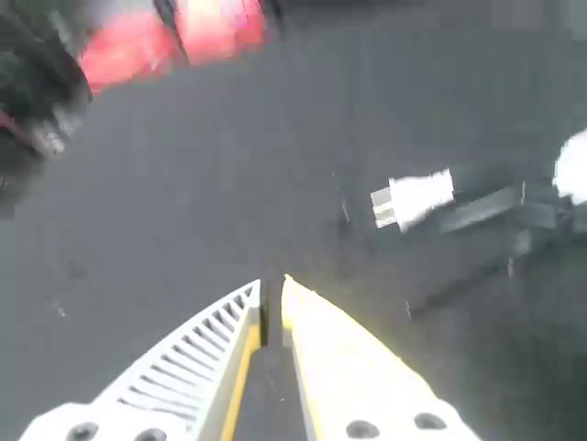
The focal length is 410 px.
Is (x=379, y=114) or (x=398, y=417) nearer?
(x=398, y=417)

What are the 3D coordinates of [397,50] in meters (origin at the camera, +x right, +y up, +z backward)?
(0.096, 0.158, -0.383)

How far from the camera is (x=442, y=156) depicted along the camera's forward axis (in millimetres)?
302

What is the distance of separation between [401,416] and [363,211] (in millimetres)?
244

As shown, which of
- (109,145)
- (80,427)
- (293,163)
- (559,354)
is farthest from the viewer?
(109,145)

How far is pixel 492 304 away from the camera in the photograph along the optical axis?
0.234m

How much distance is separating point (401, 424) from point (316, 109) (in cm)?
35.7

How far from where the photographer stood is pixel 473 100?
0.313 metres

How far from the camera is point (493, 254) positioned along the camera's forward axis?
24.8 centimetres

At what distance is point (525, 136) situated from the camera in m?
0.279

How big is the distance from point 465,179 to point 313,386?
0.236 m

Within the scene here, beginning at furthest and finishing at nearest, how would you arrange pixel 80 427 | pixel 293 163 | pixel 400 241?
pixel 293 163 > pixel 400 241 > pixel 80 427

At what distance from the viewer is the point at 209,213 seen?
0.402 m

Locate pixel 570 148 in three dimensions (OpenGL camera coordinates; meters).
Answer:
(0.175, 0.047, -0.261)

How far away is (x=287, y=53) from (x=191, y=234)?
23.5cm

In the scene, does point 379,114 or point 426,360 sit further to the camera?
point 379,114

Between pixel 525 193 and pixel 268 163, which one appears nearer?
pixel 525 193

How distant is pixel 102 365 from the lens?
353 millimetres

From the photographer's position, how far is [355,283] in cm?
28.6

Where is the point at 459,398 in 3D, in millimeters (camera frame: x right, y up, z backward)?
(88, -92, -219)

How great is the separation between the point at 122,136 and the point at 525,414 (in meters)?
0.538

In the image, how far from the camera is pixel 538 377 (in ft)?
0.680

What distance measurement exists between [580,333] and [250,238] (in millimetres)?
240
